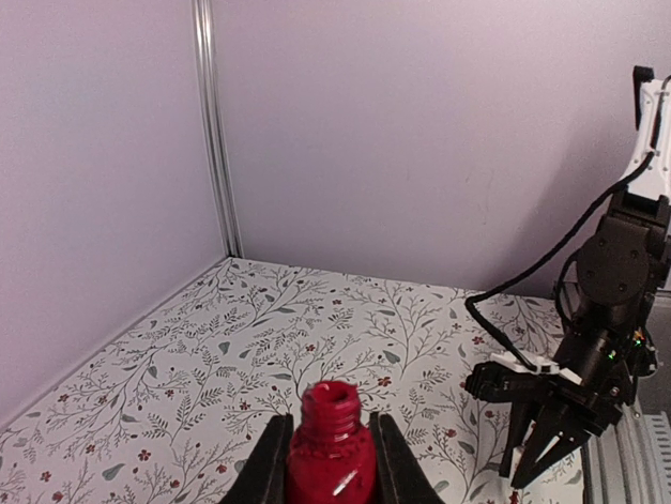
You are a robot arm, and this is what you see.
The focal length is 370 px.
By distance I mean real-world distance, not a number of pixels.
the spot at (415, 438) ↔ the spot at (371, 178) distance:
47.7 centimeters
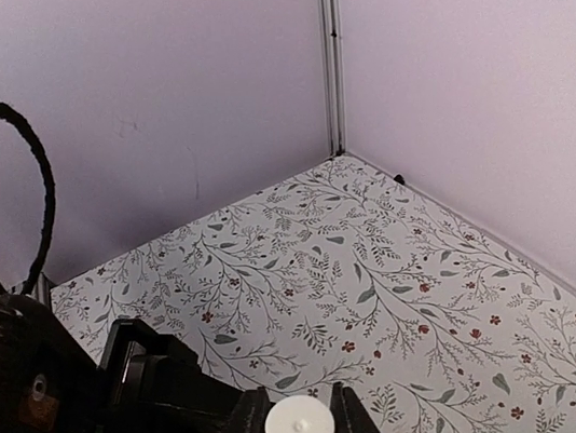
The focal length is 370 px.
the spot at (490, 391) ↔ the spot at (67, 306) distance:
66.1 centimeters
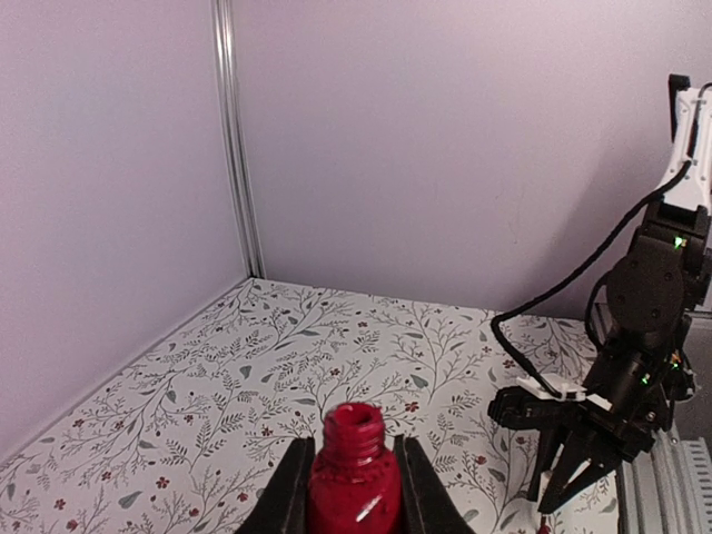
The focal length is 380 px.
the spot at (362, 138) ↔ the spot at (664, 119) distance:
54.4 centimeters
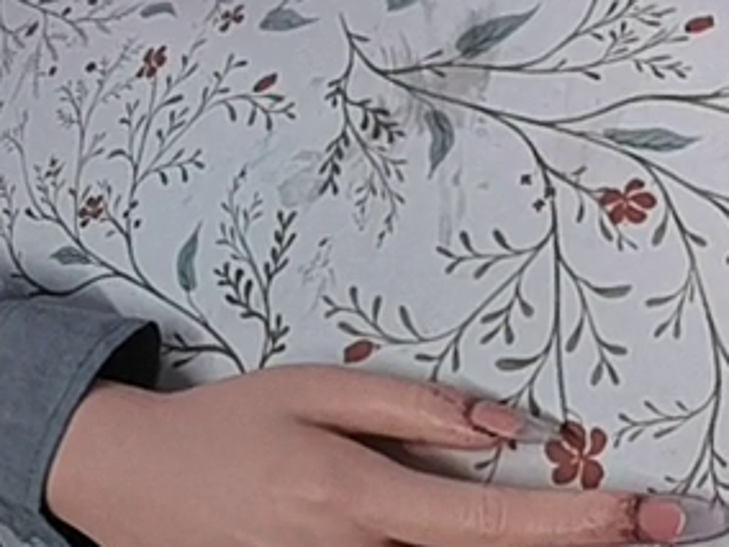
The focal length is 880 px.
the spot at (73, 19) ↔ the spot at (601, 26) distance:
31.5 centimeters
